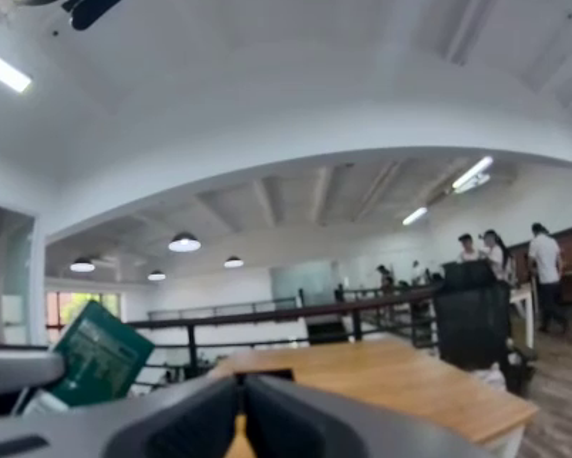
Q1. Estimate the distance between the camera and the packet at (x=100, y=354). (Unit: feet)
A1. 0.4 feet

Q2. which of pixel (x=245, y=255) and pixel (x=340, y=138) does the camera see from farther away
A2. Pixel (x=245, y=255)

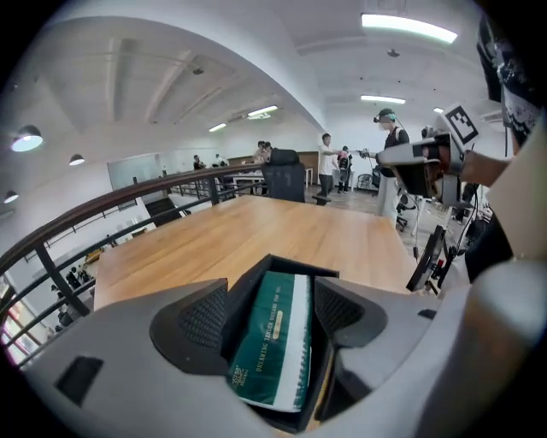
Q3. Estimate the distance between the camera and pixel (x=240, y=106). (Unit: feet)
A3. 13.4 feet

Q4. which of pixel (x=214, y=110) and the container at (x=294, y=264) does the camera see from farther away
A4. Pixel (x=214, y=110)

